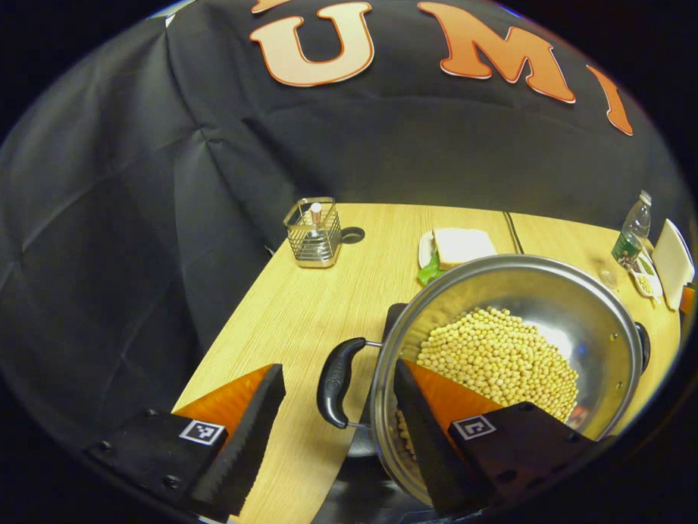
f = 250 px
**Question:** How much distance separates the camera from pixel column 307, row 314?
**Answer:** ~40 cm

**Question:** What's the distance to pixel column 140, row 239 from the camera position?
**Answer:** ~53 cm

**Question:** pixel column 171, row 136 vs pixel column 357, row 307, which is further away
**Answer:** pixel column 171, row 136

